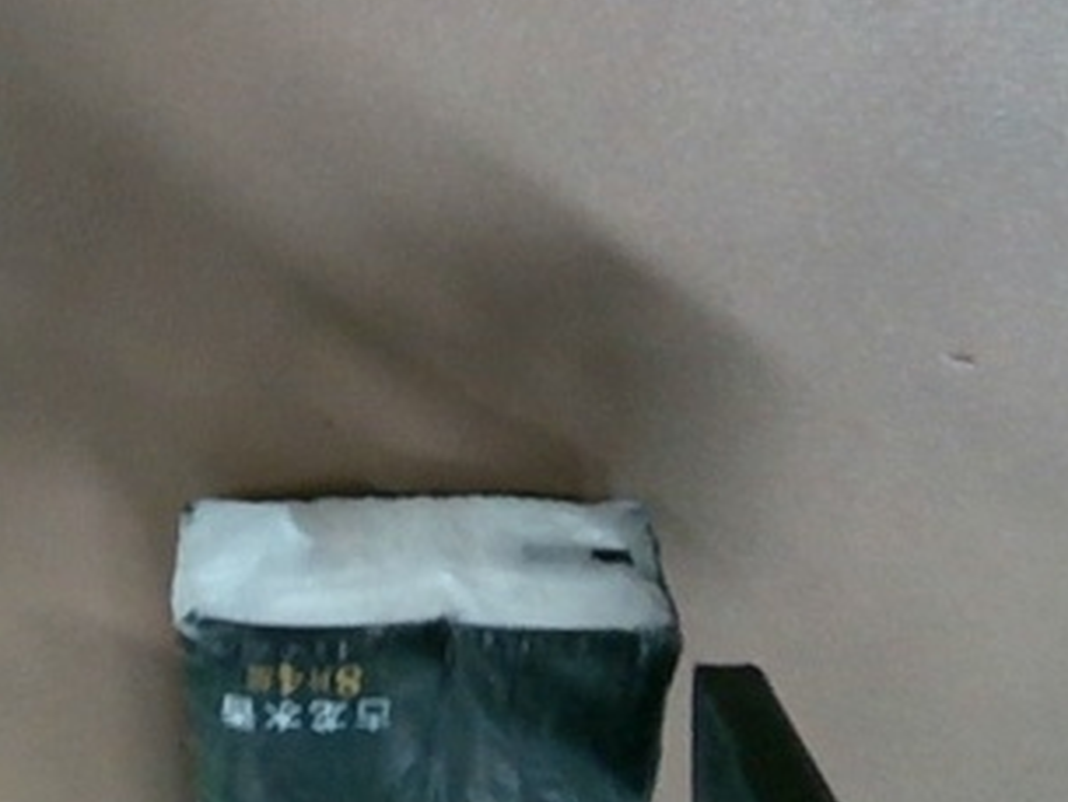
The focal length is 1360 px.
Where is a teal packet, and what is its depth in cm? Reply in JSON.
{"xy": [425, 677], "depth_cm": 13.9}
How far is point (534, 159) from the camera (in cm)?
14.2
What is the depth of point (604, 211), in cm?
14.5
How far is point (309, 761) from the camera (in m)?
0.141
